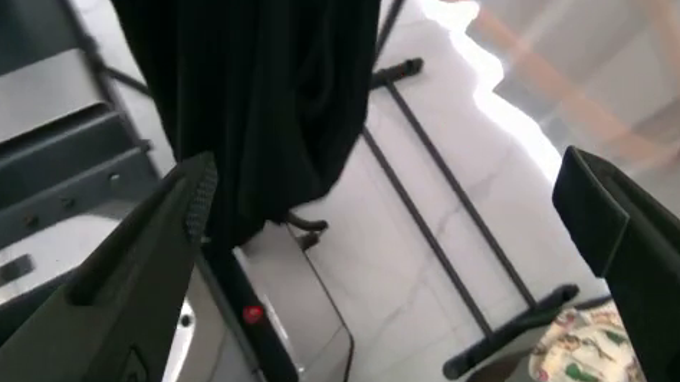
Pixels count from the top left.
1. What's the camera's distance to point 355,175? Report lengths in cm.
116.6 centimeters
2. Is it the case that point 66,174 is closer to the camera than point 578,82? Answer yes or no.
yes
3. What depth would a depth sensor at the camera report for point 16,270? Report lengths in cm.
30.7 centimeters
4. Tell me how far it is between point 66,174 and point 16,270. Report lengths in cm.
7.3 centimeters
5. Estimate how far from the lens point 407,259 is. Report lengths in cm.
111.3 centimeters
